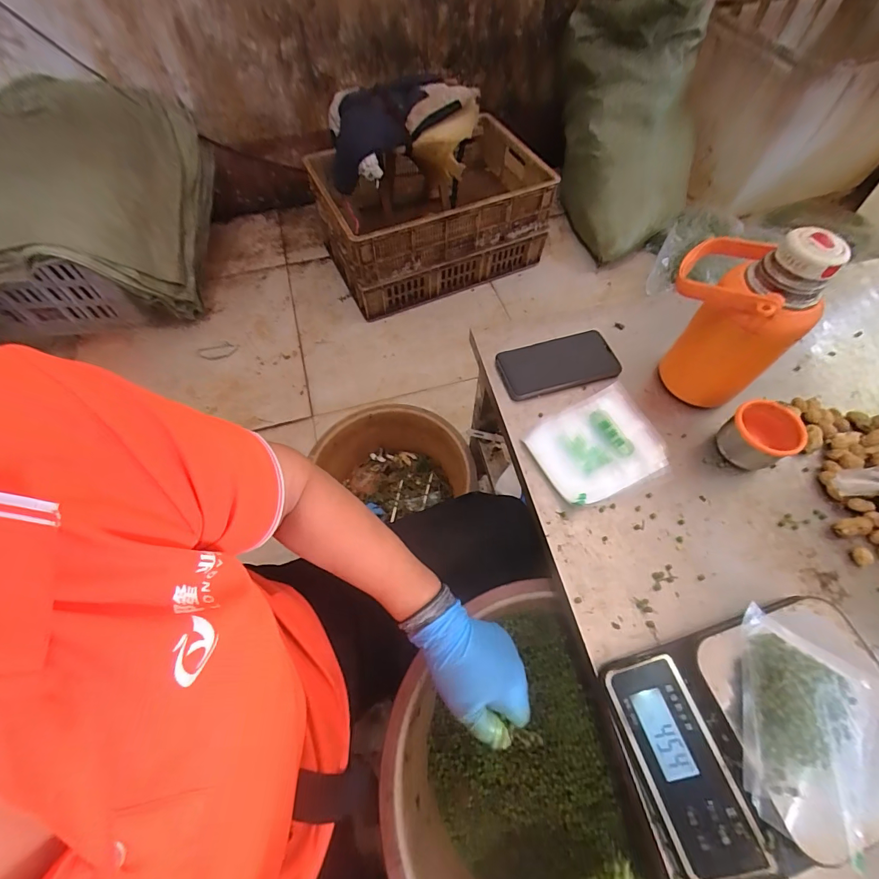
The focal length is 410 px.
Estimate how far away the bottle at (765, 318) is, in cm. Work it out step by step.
Edge pixels: (663, 387), (835, 233)
True span across the view ≈ 25.7 cm
Span in the image = sqrt((835 - 663)^2 + (387 - 233)^2) = 231 px
Depth = focal length * true span / span in the image = 410 * 25.7 / 231 = 45.6 cm
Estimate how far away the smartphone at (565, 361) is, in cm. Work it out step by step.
Edge pixels: (501, 379), (612, 351)
True span across the view ≈ 15.0 cm
Span in the image = sqrt((612 - 501)^2 + (379 - 351)^2) = 114 px
Depth = focal length * true span / span in the image = 410 * 15.0 / 114 = 53.9 cm
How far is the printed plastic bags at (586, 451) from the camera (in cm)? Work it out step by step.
Edge pixels: (546, 478), (650, 423)
True span across the view ≈ 13.8 cm
Span in the image = sqrt((650 - 546)^2 + (478 - 423)^2) = 118 px
Depth = focal length * true span / span in the image = 410 * 13.8 / 118 = 47.9 cm
